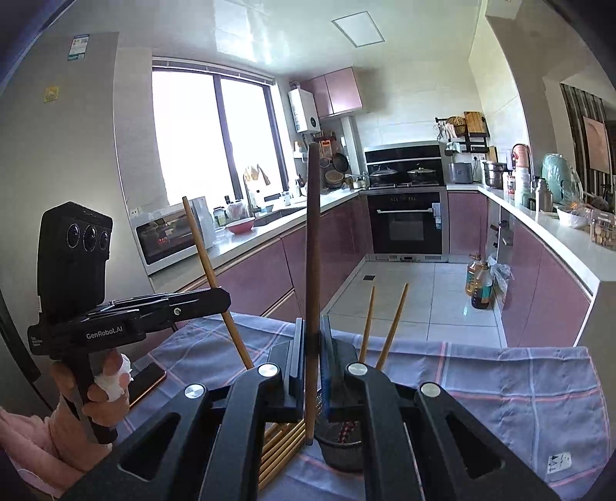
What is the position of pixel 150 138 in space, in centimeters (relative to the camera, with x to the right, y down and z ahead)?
(-94.6, -76.6, 101.7)

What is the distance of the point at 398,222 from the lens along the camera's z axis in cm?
224.5

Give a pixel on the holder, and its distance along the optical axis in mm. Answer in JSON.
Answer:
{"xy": [340, 449], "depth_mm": 178}

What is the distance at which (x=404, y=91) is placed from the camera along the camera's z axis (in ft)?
6.62

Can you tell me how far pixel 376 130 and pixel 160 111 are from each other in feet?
7.57

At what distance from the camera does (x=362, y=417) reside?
0.07 m

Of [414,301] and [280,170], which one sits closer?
[414,301]

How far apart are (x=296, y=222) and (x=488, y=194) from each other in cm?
144.1

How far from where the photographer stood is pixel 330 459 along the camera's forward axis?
0.676 feet

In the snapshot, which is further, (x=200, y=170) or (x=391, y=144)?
(x=391, y=144)

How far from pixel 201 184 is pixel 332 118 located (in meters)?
1.84

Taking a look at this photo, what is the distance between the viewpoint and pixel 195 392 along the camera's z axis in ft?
0.21

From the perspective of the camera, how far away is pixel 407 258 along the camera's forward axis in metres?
2.35

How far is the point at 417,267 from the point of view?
2.21 meters

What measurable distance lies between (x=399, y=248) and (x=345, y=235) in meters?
0.67

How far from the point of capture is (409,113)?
2.12 m

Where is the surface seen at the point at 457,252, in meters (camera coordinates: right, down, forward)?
(1.491, -0.148, 2.043)

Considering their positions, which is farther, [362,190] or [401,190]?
[362,190]
